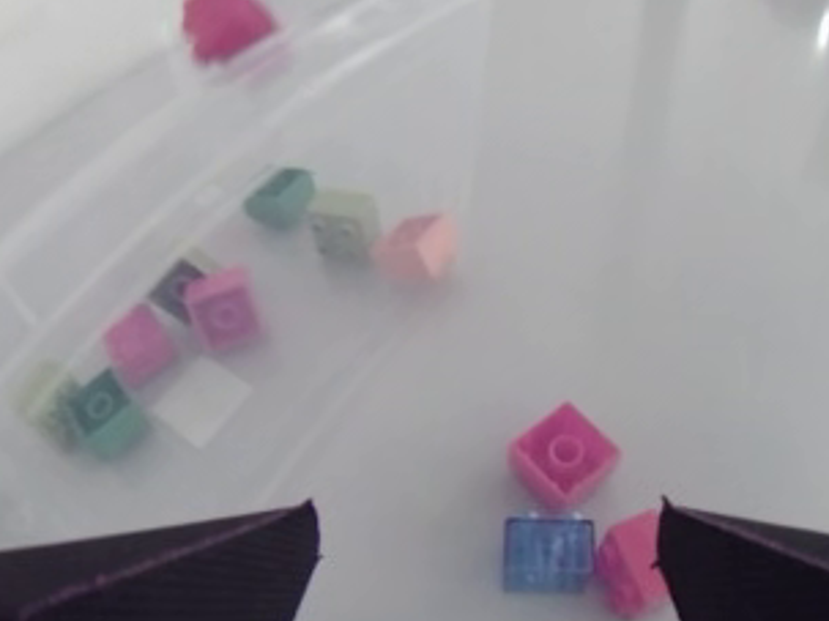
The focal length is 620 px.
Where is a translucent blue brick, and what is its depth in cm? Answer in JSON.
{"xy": [551, 543], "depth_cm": 20.8}
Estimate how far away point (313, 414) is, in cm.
27.0
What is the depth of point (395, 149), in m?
0.21
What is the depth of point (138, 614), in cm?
5.4
